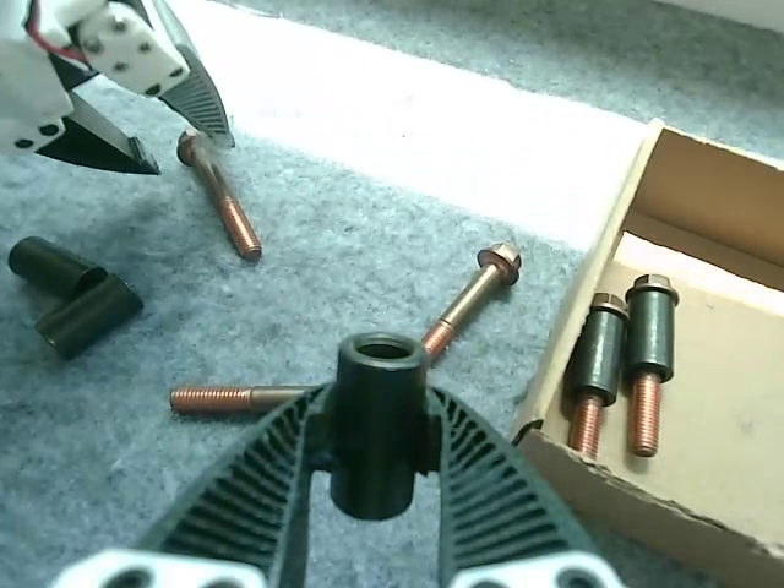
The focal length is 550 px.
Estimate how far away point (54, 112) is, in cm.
18.2
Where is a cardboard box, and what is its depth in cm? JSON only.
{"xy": [717, 185], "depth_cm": 24.3}
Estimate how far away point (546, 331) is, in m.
0.233
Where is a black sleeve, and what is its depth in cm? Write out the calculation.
Position in the image: (379, 434)
Edge pixels: (365, 520), (385, 333)
Span in the image = √((385 − 365)² + (520 − 333)²) = 188 px
Physical span ≈ 4.0 cm
Distance from the camera = focal length × physical span / span in the image = 550 × 4.0 / 188 = 11.7 cm
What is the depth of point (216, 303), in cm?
23.1
